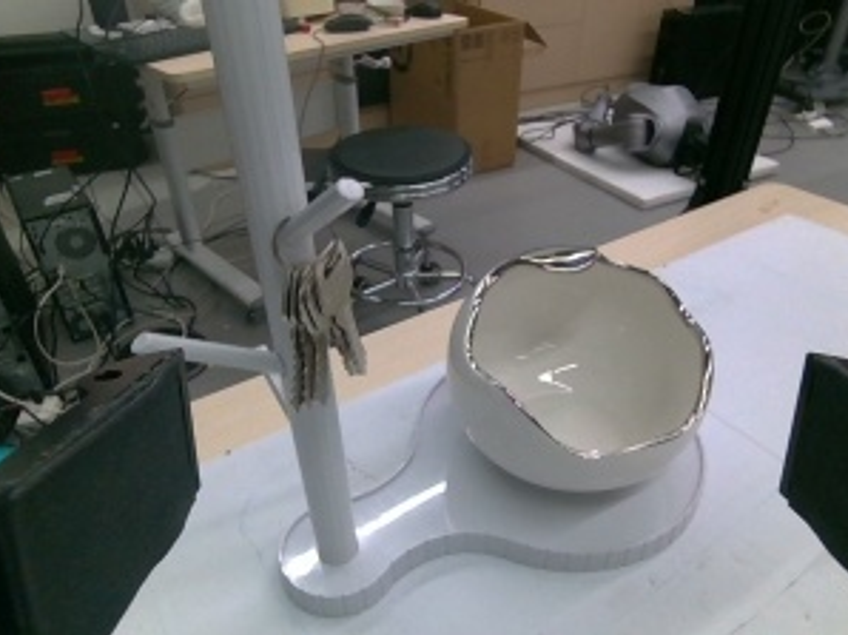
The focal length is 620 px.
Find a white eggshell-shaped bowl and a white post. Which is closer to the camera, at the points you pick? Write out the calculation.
White eggshell-shaped bowl: at (579, 348), depth ≈ 37.7 cm
White post: at (320, 454), depth ≈ 25.9 cm
Comparison: 25.9 < 37.7
Closer to the camera: white post
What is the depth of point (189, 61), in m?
1.250
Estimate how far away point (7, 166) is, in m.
2.409
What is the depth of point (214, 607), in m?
0.298
